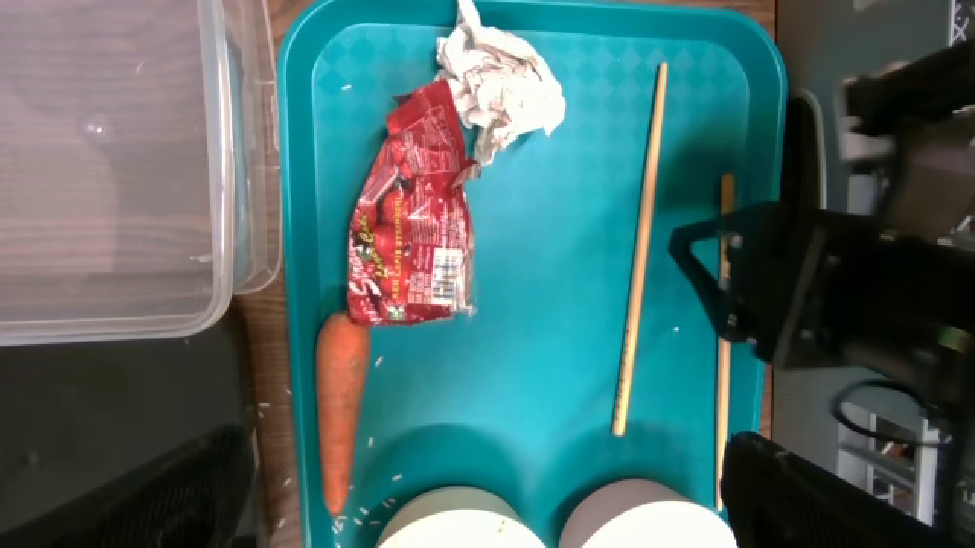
If rows were numbered upward starting from the bottom edge, which of the snack wrapper or the carrot would be in a higher-numbered row?
The snack wrapper.
To crop the snack wrapper out of the photo while keeping the carrot, which edge should you trim from: bottom or top?
Top.
